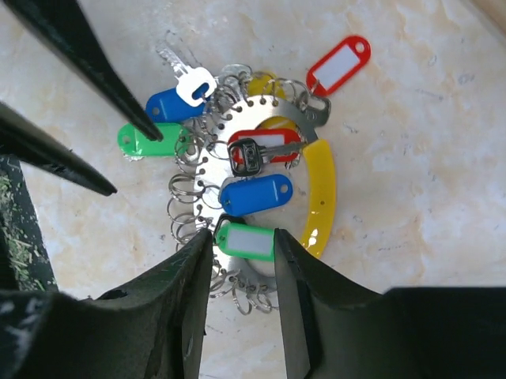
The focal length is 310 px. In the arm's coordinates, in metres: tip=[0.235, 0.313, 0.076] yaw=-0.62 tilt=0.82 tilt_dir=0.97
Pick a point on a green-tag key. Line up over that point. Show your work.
Green-tag key: pixel (243, 241)
Going straight down, the gripper lands at: (247, 217)
Error right in the picture ≈ -0.003 m
Error up in the picture ≈ -0.016 m
Picture right, in the arm's axes = (cos(yaw), sin(yaw)) = (cos(-0.62), sin(-0.62)) = (0.814, -0.581)
Picture up, in the arm's axes = (-sin(yaw), cos(yaw)) = (0.581, 0.814)
Move = error right * picture right + error up * picture up = -0.003 * (0.814, -0.581) + (-0.016) * (0.581, 0.814) = (-0.012, -0.011) m
Goal = tip + move = (0.235, 0.313) + (-0.012, -0.011) = (0.223, 0.302) m
Distance to move = sqrt((-0.012)^2 + (-0.011)^2) = 0.016 m
Already lined up (within 0.02 m)? 0.016 < 0.02, so yes
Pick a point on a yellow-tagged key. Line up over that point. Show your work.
Yellow-tagged key: pixel (255, 88)
Going straight down, the gripper lands at: (247, 217)
Error right in the picture ≈ 0.004 m
Error up in the picture ≈ 0.085 m
Picture right, in the arm's axes = (cos(yaw), sin(yaw)) = (cos(-0.62), sin(-0.62)) = (0.814, -0.581)
Picture up, in the arm's axes = (-sin(yaw), cos(yaw)) = (0.581, 0.814)
Move = error right * picture right + error up * picture up = 0.004 * (0.814, -0.581) + 0.085 * (0.581, 0.814) = (0.053, 0.067) m
Goal = tip + move = (0.235, 0.313) + (0.053, 0.067) = (0.288, 0.380) m
Distance to move = sqrt(0.053^2 + 0.067^2) = 0.085 m
Already lined up (within 0.02 m)? 0.085 >= 0.02, so no
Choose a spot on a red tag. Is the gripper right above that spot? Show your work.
Red tag: pixel (350, 55)
Going straight down, the gripper lands at: (247, 217)
Error right in the picture ≈ 0.067 m
Error up in the picture ≈ 0.108 m
Picture right, in the arm's axes = (cos(yaw), sin(yaw)) = (cos(-0.62), sin(-0.62)) = (0.814, -0.581)
Picture up, in the arm's axes = (-sin(yaw), cos(yaw)) = (0.581, 0.814)
Move = error right * picture right + error up * picture up = 0.067 * (0.814, -0.581) + 0.108 * (0.581, 0.814) = (0.117, 0.049) m
Goal = tip + move = (0.235, 0.313) + (0.117, 0.049) = (0.352, 0.362) m
Distance to move = sqrt(0.117^2 + 0.049^2) = 0.127 m
Lined up (within 0.02 m)? 0.127 >= 0.02, so no
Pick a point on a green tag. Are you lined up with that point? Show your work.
Green tag: pixel (132, 142)
Going straight down, the gripper lands at: (247, 217)
Error right in the picture ≈ -0.078 m
Error up in the picture ≈ 0.050 m
Picture right, in the arm's axes = (cos(yaw), sin(yaw)) = (cos(-0.62), sin(-0.62)) = (0.814, -0.581)
Picture up, in the arm's axes = (-sin(yaw), cos(yaw)) = (0.581, 0.814)
Move = error right * picture right + error up * picture up = -0.078 * (0.814, -0.581) + 0.050 * (0.581, 0.814) = (-0.034, 0.086) m
Goal = tip + move = (0.235, 0.313) + (-0.034, 0.086) = (0.201, 0.399) m
Distance to move = sqrt((-0.034)^2 + 0.086^2) = 0.092 m
Lined up (within 0.02 m)? 0.092 >= 0.02, so no
